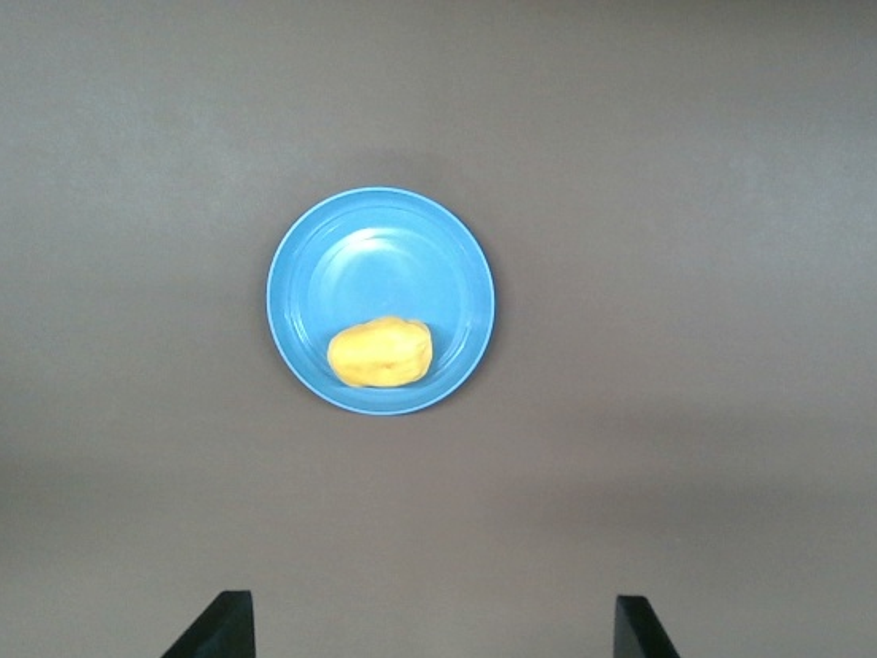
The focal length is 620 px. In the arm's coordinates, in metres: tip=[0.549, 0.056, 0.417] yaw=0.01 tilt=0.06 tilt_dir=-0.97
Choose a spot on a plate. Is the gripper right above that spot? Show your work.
Plate: at (375, 253)
Where the gripper would land: (449, 377)
Offset right in the image ≈ -0.063 m
Offset up in the image ≈ 0.111 m
Image right, in the arm's axes = (cos(yaw), sin(yaw)) = (cos(0.01), sin(0.01)) = (1.000, 0.010)
Image up, in the arm's axes = (-sin(yaw), cos(yaw)) = (-0.010, 1.000)
Move = offset right * image right + offset up * image up = -0.063 * (1.000, 0.010) + 0.111 * (-0.010, 1.000) = (-0.064, 0.110) m
Target = tip + move = (0.549, 0.056) + (-0.064, 0.110) = (0.485, 0.166) m
Distance to move = sqrt((-0.064)^2 + 0.110^2) = 0.127 m
Lined up (within 0.02 m)? 0.127 >= 0.02, so no
